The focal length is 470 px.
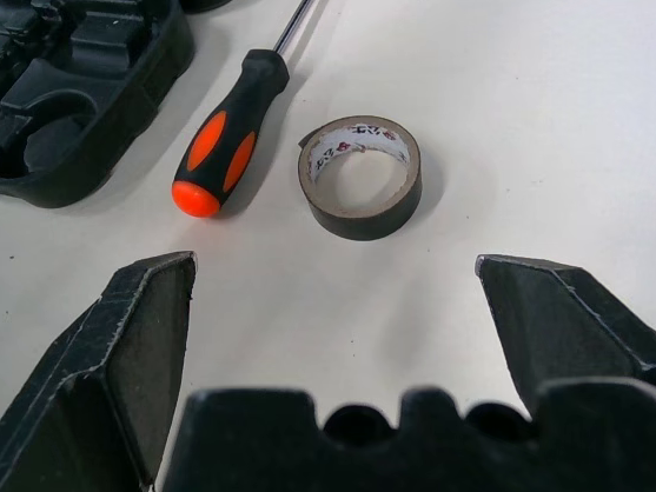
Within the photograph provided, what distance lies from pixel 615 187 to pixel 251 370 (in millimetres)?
153

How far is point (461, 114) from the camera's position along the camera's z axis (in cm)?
20.8

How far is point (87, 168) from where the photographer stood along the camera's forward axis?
229 mm

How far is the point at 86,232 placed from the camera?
8.72 inches

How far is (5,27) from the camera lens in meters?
0.280

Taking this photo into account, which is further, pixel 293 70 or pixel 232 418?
pixel 293 70

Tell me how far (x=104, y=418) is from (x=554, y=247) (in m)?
0.161

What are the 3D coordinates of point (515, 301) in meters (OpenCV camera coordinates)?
(0.036, 0.011, 0.091)

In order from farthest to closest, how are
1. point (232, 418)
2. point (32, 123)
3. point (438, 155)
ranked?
point (32, 123) → point (438, 155) → point (232, 418)

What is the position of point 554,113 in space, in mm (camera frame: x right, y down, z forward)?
(94, -55, 201)

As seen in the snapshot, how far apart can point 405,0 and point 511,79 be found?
0.252 feet

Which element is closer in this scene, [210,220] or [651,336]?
[651,336]

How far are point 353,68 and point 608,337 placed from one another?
197mm

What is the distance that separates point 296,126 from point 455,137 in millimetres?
73

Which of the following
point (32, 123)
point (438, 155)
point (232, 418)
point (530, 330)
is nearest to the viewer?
point (232, 418)

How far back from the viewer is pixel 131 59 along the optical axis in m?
0.261

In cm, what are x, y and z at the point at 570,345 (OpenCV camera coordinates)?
(3.7, 1.5, 7.3)

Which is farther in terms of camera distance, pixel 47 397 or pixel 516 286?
pixel 516 286

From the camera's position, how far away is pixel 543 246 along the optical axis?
0.175 m

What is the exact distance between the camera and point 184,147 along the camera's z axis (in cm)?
23.5

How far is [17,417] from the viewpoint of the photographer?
0.052 meters

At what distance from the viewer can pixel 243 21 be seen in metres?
0.263

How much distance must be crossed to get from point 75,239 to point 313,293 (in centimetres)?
12.3
